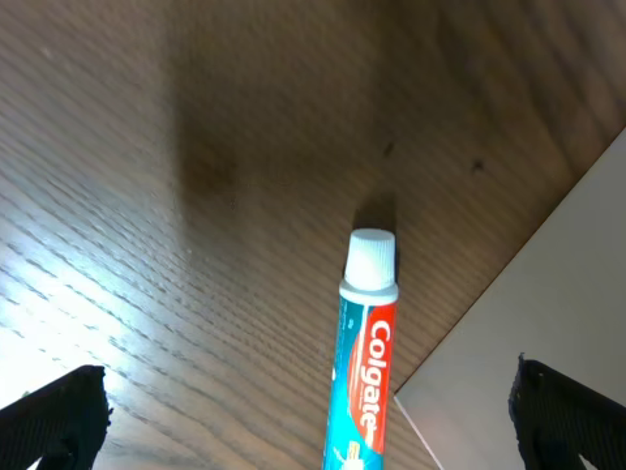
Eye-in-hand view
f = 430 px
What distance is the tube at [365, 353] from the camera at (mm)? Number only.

153

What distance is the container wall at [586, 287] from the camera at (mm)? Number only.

146

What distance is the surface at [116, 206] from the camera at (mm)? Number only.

142

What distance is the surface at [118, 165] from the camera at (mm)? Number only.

139

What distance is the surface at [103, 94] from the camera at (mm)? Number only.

133

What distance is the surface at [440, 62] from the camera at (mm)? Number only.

155

